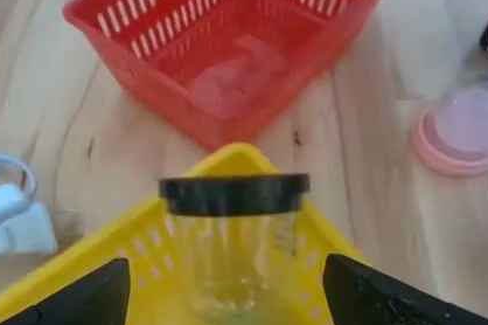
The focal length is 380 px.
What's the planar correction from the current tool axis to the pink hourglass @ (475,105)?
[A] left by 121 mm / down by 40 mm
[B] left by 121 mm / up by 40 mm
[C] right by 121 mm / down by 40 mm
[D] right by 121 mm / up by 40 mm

D

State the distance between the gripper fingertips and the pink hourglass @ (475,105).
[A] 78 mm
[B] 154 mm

B

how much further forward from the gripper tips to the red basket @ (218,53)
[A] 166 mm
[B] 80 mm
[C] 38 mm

A

